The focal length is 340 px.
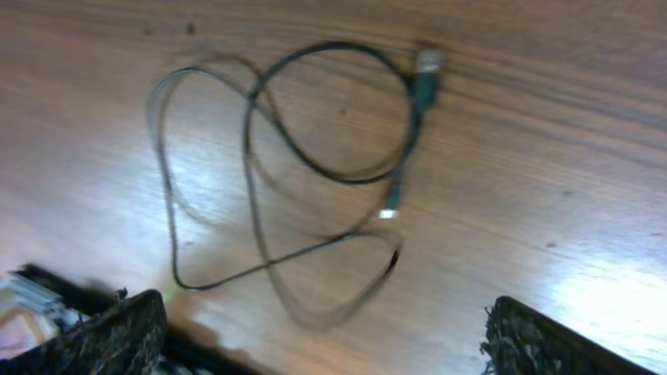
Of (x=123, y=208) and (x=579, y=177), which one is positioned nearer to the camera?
(x=579, y=177)

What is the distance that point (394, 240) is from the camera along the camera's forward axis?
0.25 m

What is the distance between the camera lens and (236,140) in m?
0.27

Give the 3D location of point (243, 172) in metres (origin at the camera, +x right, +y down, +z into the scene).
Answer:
(-0.071, -0.012, 0.276)

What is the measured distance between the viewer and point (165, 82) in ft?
0.89

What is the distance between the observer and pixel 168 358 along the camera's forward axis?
1.258 ft

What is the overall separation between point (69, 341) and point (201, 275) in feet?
0.97

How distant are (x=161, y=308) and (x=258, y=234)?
0.661 feet

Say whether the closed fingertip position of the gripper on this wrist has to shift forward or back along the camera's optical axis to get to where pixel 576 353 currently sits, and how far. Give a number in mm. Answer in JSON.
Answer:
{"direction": "back", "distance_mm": 31}

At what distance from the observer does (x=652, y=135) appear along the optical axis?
0.17 metres

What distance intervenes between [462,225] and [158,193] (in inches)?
10.58

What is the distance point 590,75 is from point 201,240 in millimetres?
317

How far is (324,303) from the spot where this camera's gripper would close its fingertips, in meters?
0.21

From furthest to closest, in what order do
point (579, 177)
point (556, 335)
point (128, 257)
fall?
point (128, 257) → point (579, 177) → point (556, 335)

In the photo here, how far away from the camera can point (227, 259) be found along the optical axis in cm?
31.9

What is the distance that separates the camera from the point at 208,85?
25.8 centimetres

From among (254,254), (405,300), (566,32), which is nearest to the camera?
(566,32)

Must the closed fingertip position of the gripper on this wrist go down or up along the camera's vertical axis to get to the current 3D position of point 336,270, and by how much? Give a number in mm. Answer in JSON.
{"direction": "down", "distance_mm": 34}

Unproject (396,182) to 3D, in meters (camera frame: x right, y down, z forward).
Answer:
(0.045, -0.003, 0.233)

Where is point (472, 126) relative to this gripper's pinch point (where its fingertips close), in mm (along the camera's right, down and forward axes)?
(86, -71, 109)

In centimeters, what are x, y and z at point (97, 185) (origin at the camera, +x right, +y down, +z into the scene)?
(-24.2, -0.1, 34.8)

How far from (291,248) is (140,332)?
8.08 inches

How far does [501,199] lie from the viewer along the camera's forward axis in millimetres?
212

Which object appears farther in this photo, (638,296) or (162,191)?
(162,191)

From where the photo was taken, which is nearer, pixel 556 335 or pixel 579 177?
pixel 556 335

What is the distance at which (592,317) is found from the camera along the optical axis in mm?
219

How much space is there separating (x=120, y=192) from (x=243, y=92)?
188 millimetres
